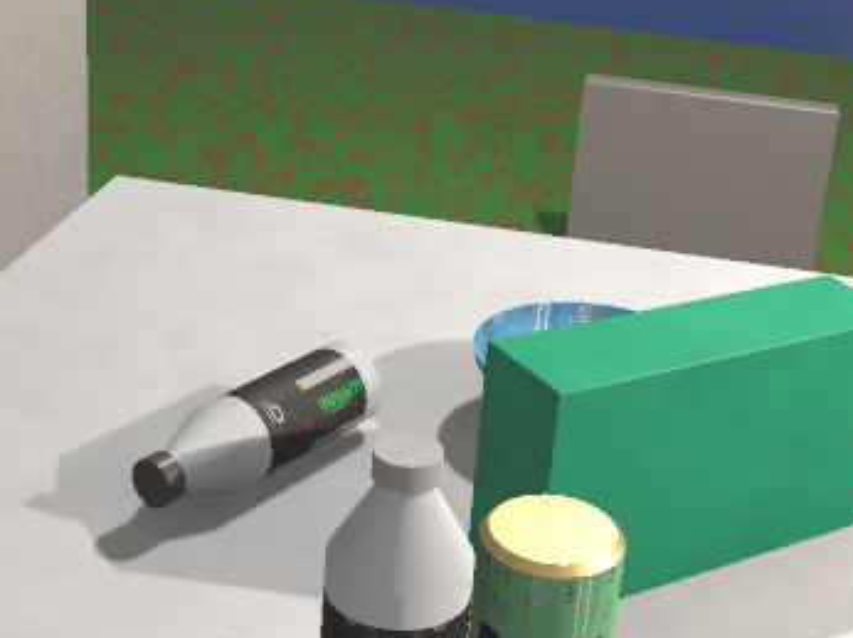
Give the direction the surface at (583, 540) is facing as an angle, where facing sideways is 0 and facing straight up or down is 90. approximately 90°
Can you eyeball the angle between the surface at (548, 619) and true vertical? approximately 0°
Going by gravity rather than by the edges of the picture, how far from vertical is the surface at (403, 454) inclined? approximately 88°
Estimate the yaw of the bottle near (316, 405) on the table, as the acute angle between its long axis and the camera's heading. approximately 34°
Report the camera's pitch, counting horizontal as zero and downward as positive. approximately 25°
